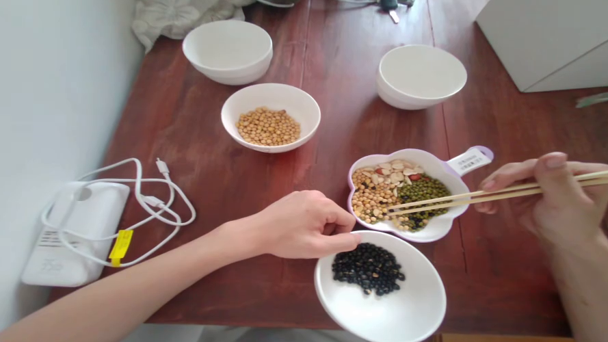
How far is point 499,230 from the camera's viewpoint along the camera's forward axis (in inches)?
10.81

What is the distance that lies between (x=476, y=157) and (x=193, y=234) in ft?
1.232

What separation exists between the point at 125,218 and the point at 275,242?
0.210 metres

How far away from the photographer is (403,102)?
296 millimetres

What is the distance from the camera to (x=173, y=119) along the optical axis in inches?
12.83

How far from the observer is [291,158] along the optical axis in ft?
1.002

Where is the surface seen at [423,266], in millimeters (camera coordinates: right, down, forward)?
(122, 130, 211)

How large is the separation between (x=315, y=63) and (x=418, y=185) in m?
0.306

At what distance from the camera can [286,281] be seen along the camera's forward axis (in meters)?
0.244

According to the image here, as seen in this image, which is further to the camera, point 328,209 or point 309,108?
point 309,108

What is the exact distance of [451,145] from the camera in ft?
1.058

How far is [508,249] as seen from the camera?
26.6 cm

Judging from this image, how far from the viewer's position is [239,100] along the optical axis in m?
0.283

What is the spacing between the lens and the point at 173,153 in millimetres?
306

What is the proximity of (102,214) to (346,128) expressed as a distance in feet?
1.124

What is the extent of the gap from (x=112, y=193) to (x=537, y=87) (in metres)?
0.637

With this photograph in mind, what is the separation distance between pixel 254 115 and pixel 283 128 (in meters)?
0.044

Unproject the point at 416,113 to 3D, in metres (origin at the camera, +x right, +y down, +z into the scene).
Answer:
(0.174, -0.117, 0.341)

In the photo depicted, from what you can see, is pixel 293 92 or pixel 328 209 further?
pixel 293 92

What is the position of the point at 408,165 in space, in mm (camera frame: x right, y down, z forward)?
(138, -9, 286)
